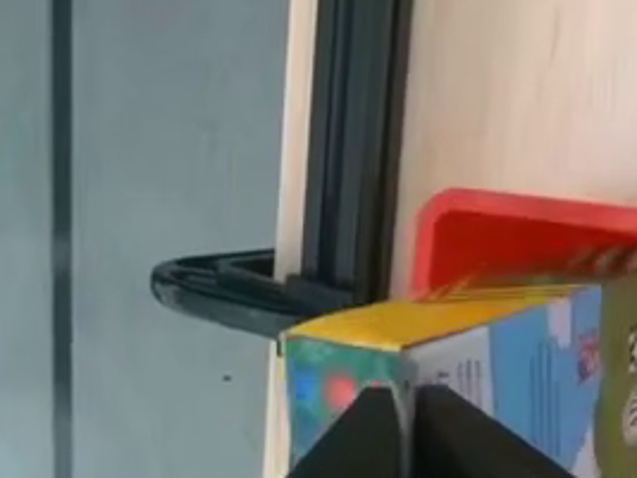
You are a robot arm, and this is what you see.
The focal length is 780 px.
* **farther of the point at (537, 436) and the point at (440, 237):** The point at (440, 237).
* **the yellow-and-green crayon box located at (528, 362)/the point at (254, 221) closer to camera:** The yellow-and-green crayon box located at (528, 362).
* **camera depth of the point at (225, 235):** 147 cm.
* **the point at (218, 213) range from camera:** 148 cm.
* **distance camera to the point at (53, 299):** 185 cm.
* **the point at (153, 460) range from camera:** 170 cm.
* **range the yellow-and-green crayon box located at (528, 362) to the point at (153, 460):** 170 cm.
